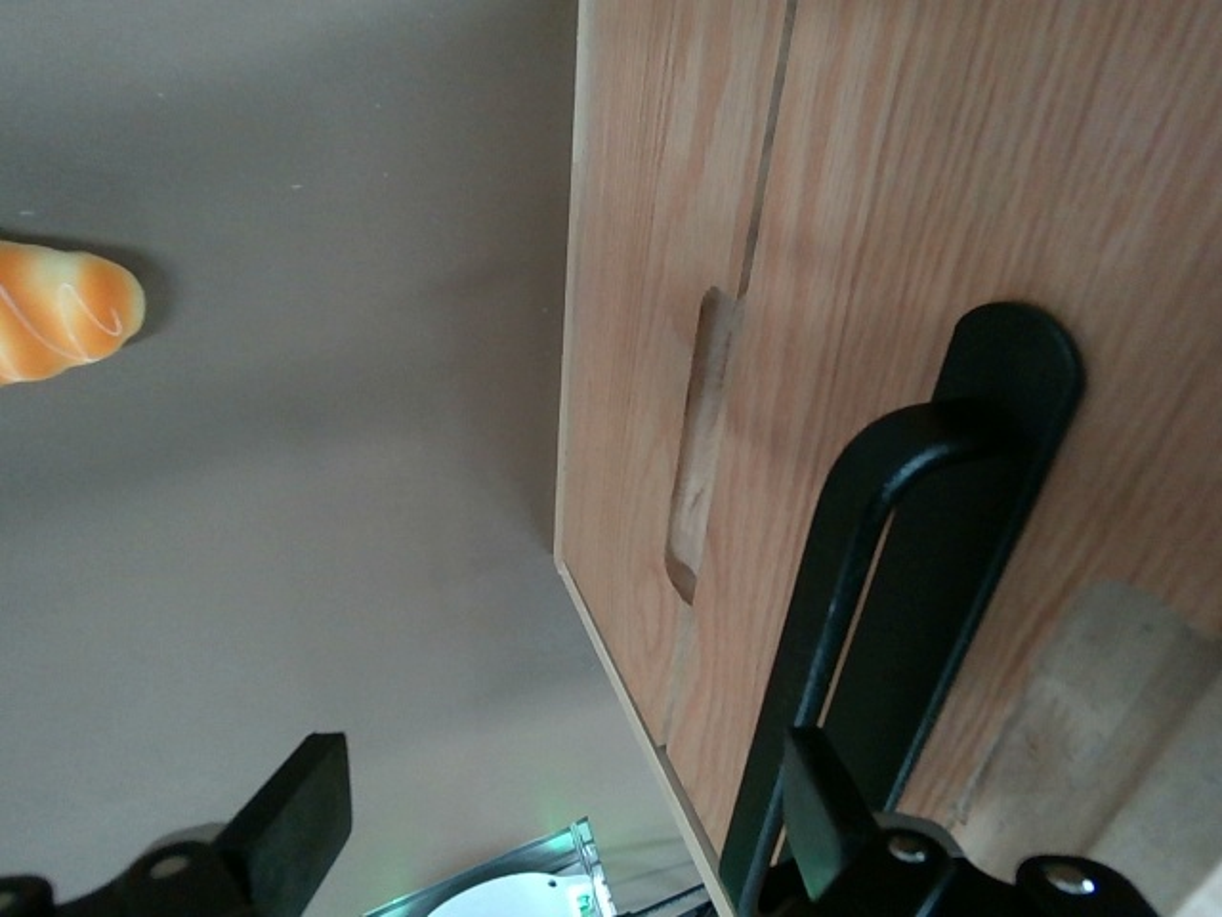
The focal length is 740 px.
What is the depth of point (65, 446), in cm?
33.4
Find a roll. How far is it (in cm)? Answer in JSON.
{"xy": [69, 316], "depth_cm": 28.3}
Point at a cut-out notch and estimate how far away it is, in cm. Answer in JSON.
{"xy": [695, 442], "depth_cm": 27.1}
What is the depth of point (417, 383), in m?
0.38
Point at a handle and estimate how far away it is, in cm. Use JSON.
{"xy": [896, 572], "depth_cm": 17.3}
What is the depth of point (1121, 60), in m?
0.12
